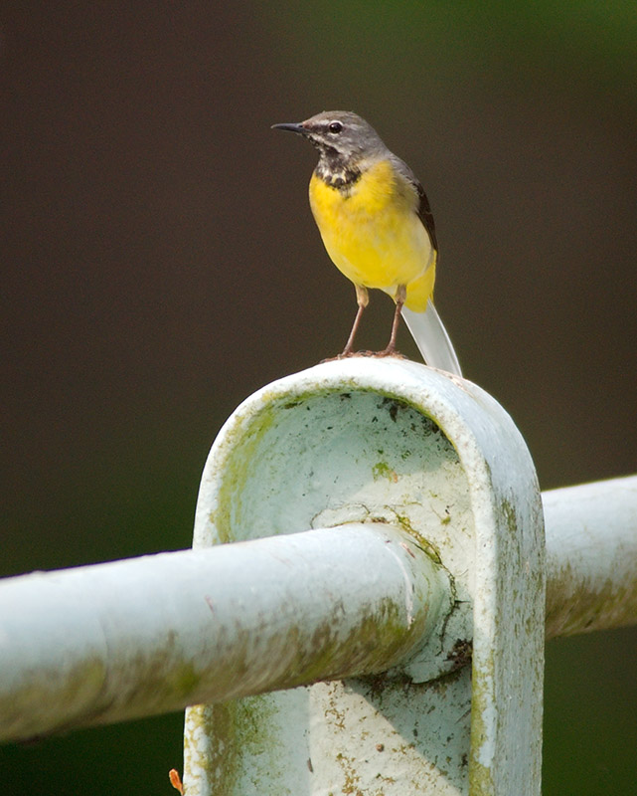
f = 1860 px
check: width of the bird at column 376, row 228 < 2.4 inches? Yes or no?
yes
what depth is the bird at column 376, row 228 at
62.0 centimeters
